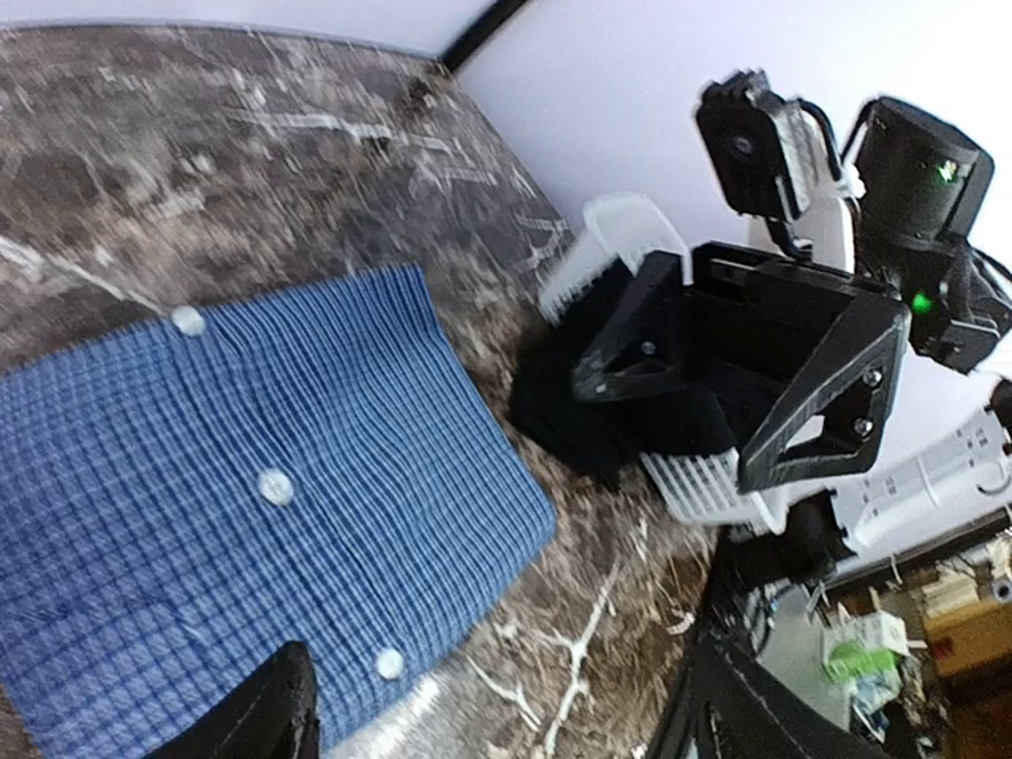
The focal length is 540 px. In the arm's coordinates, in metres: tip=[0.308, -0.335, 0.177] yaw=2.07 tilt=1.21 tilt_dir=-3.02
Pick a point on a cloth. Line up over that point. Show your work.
Cloth: at (160, 573)
Going straight down, the gripper lands at: (226, 678)
Gap right in the image ≈ -0.044 m
Gap up in the image ≈ 0.031 m
Image right, in the arm's axes = (cos(yaw), sin(yaw)) = (cos(2.07), sin(2.07)) = (-0.479, 0.878)
Image up, in the arm's axes = (-sin(yaw), cos(yaw)) = (-0.878, -0.479)
Move = gap right · image right + gap up · image up = -0.044 · (-0.479, 0.878) + 0.031 · (-0.878, -0.479) = (-0.006, -0.053) m
Target = tip + move = (0.308, -0.335) + (-0.006, -0.053) = (0.302, -0.388) m
Length of the move = √((-0.006)² + (-0.053)²) = 0.053 m
Lined up before the move (within 0.02 m)? 0.053 ≥ 0.02, so no
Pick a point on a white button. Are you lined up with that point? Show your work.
White button: at (275, 483)
Going straight down, the gripper lands at: (226, 678)
Gap right in the image ≈ -0.006 m (measured parallel to the ground, though from here the point appears right of the landing spot)
Gap up in the image ≈ 0.081 m
Image right, in the arm's axes = (cos(yaw), sin(yaw)) = (cos(2.07), sin(2.07)) = (-0.479, 0.878)
Image up, in the arm's axes = (-sin(yaw), cos(yaw)) = (-0.878, -0.479)
Move = gap right · image right + gap up · image up = -0.006 · (-0.479, 0.878) + 0.081 · (-0.878, -0.479) = (-0.068, -0.044) m
Target = tip + move = (0.308, -0.335) + (-0.068, -0.044) = (0.240, -0.379) m
Length of the move = √((-0.068)² + (-0.044)²) = 0.081 m
Lined up (within 0.02 m)? 0.081 ≥ 0.02, so no
